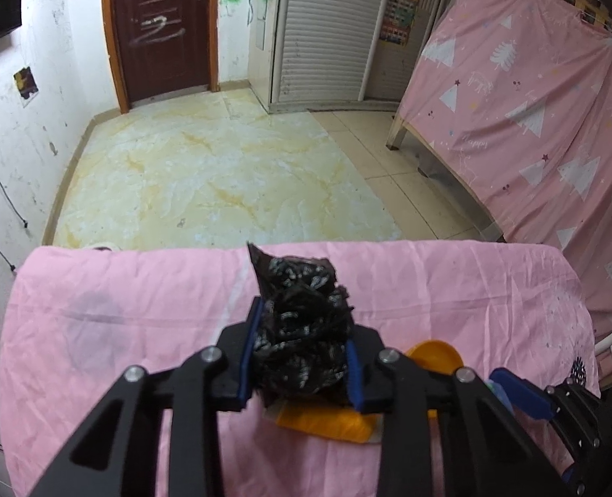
(1) Which is at less depth: pixel <164, 173> or pixel <172, 387>?
Solution: Pixel <172, 387>
(2) Roughly how much farther back than pixel <357, 459> is pixel <236, 32>, in meters?
Solution: Approximately 1.37 meters
(3) depth of pixel <370, 41>
(Unit: meters)
Solution: Approximately 1.39 meters
(4) Calculate the distance from pixel <357, 459> to pixel <236, 32>. (Unit: meters)
Solution: Approximately 2.36 meters
(5) What depth does the camera see pixel <398, 155> at, in meters?
Solution: Approximately 1.59 meters
